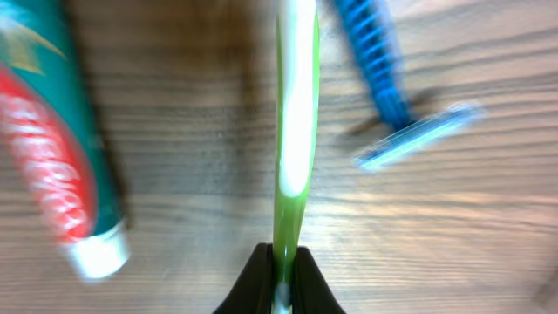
### How far does the camera sit from pixel column 288, row 261? I need it in millimetres. Answer in a sentence.
The distance from the camera to pixel column 288, row 261 is 79 mm.

### Pixel column 139, row 155 vs pixel column 432, row 262, which is nearer the lens? Answer in a sentence.
In this photo, of pixel column 139, row 155 and pixel column 432, row 262, the one closer to the camera is pixel column 139, row 155.

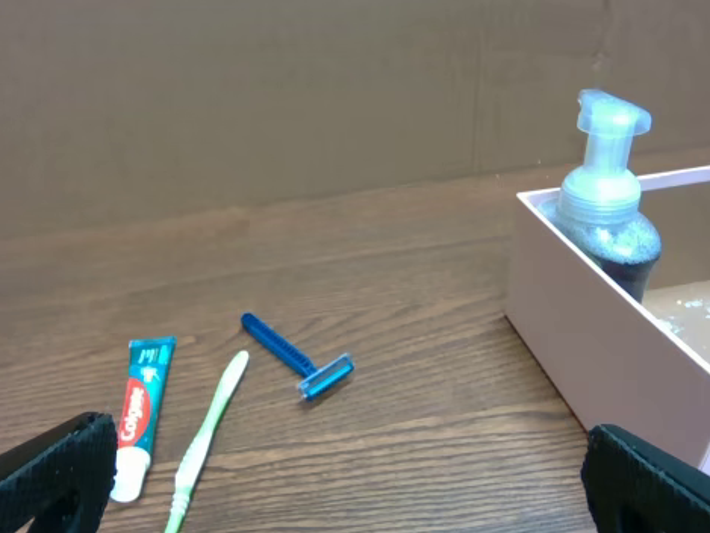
### How far does the camera sit from pixel column 31, row 514? I need it in millimetres. Answer in a sentence.
The distance from the camera to pixel column 31, row 514 is 70 mm.

### Pixel column 53, row 421 vs pixel column 358, row 67, which is nearer the lens? Answer in a sentence.
In this photo, of pixel column 53, row 421 and pixel column 358, row 67, the one closer to the camera is pixel column 53, row 421.

